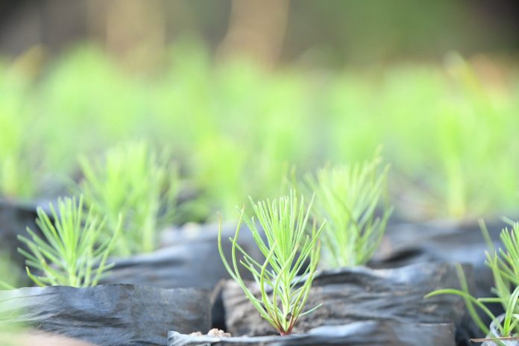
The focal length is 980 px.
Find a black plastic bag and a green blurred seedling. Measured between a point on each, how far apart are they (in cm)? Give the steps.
Black plastic bag: pixel (365, 299), depth ≈ 38.9 cm
Green blurred seedling: pixel (350, 210), depth ≈ 41.1 cm
Difference in the image plane ≈ 3.5 cm
Depth difference = 41.1 - 38.9 = 2.2 cm
Straight-line distance = √(difference in the image plane² + depth difference²) = √(3.5² + 2.2²) = 4.1 cm
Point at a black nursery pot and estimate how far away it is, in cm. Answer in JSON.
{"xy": [183, 259], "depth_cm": 44.0}
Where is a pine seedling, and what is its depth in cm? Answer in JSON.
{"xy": [279, 259], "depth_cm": 35.9}
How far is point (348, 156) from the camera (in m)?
0.580
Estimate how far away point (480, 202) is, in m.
0.557
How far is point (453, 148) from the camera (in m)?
0.550
